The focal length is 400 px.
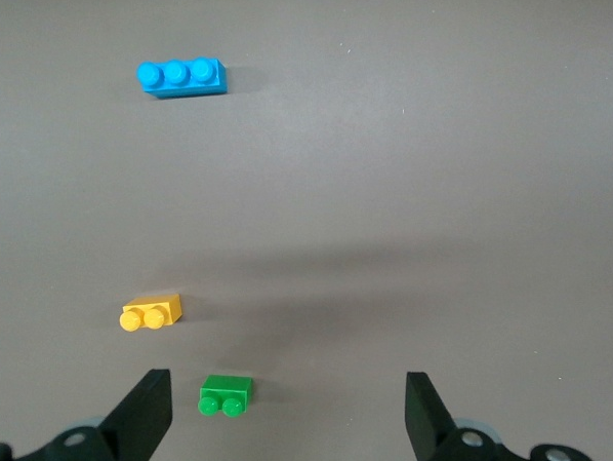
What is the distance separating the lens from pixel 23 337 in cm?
57.0

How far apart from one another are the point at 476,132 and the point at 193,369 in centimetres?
50.4

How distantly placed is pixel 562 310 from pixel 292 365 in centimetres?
38.3

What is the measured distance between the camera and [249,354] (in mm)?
562

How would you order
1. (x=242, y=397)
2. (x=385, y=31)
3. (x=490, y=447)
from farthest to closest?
(x=242, y=397), (x=385, y=31), (x=490, y=447)

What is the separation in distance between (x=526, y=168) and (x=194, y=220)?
44.6 centimetres

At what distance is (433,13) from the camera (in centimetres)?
49.0

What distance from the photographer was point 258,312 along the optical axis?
553 millimetres

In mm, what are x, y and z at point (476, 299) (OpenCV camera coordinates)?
(233, 94, 540)

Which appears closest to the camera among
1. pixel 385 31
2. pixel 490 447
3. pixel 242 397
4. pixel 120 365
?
pixel 490 447

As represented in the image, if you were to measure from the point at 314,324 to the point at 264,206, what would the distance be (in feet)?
0.580

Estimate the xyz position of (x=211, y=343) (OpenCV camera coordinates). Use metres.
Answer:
(-0.133, 0.159, 0.562)

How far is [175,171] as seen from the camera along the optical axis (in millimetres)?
530

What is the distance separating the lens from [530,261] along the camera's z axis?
1.736 ft

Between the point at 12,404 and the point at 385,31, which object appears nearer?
the point at 385,31

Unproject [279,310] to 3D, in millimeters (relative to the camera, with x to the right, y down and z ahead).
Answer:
(-37, 111, 552)

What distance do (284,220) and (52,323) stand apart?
36.1 centimetres

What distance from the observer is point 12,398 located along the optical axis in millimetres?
584

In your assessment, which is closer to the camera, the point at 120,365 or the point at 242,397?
the point at 242,397

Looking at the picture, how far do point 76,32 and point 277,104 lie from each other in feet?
0.889

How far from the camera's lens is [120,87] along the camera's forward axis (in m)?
0.516

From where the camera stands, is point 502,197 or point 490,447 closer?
point 490,447

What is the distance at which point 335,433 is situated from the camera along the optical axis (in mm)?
575
